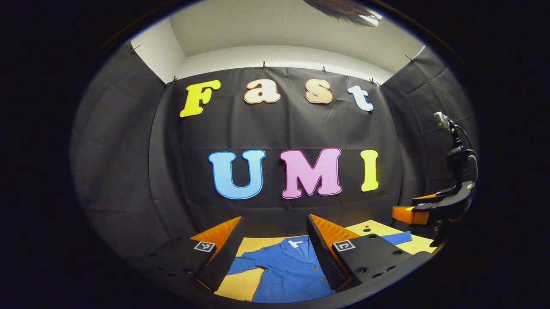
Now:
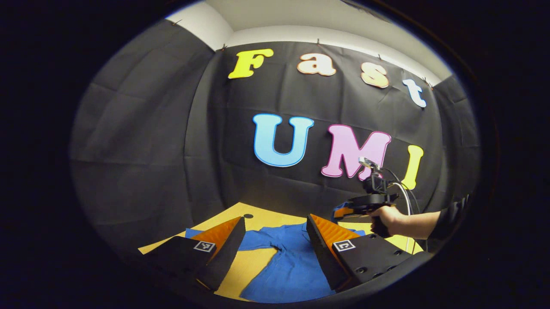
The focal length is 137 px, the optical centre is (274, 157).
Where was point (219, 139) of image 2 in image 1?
[181, 179]
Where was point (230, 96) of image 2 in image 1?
[184, 137]
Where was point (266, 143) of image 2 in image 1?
[225, 180]
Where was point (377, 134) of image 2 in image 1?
[326, 150]
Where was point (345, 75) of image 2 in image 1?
[289, 98]
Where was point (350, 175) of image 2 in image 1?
[310, 193]
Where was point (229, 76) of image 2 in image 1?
[180, 115]
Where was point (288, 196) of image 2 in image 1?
[258, 223]
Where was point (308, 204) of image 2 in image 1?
[279, 226]
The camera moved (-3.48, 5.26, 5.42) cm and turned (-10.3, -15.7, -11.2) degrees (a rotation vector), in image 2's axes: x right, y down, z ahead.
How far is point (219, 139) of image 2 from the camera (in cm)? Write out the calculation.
In image 1: (181, 179)
Lens distortion: too large to triangulate
Depth ≈ 84.5 cm
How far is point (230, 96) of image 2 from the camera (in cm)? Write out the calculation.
In image 1: (184, 137)
Lens distortion: too large to triangulate
Depth ≈ 78.3 cm
